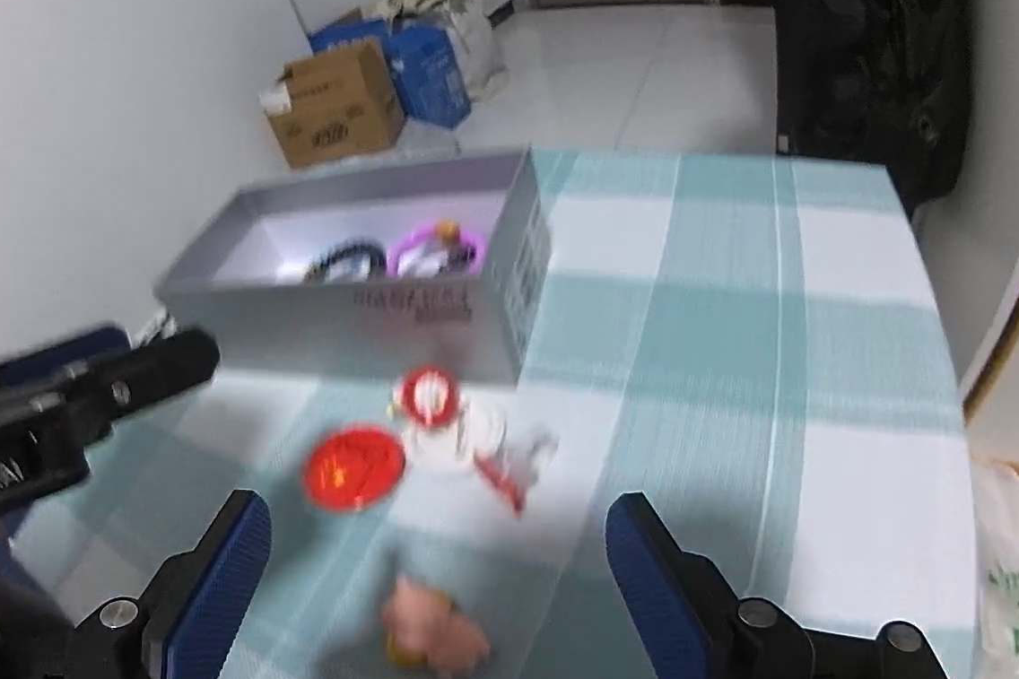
Scrolling through this picture from its lower end, which of the red badge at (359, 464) or the pink pig charm do you come across first?
=> The pink pig charm
If this photo were turned upside down, which would then appear higher in it: the pink pig charm or the red badge?
=> The pink pig charm
A shout from the camera bounces off each object. Which of the pink pig charm or the red badge sends its echo back quicker?
=> The pink pig charm
If both were the same real size, which would look smaller in the photo: the red badge or the pink pig charm?
=> The red badge
